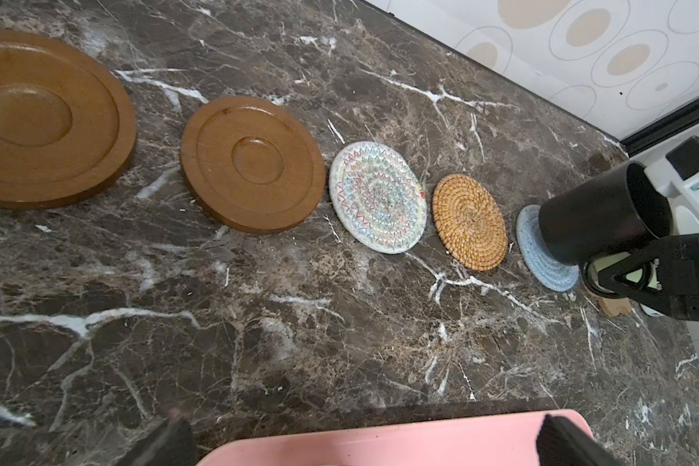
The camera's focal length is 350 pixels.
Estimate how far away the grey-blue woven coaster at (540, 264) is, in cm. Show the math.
Physical size ≈ 10.5 cm
Opposite edges: (519, 213), (567, 290)
Apparent size = √((567 - 519)² + (290 - 213)²) = 91 px
Depth = focal length · physical size / apparent size = 350 · 10.5 / 91 = 40.4 cm
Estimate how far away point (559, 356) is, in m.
0.390
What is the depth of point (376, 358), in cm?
27.9
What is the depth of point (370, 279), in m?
0.301
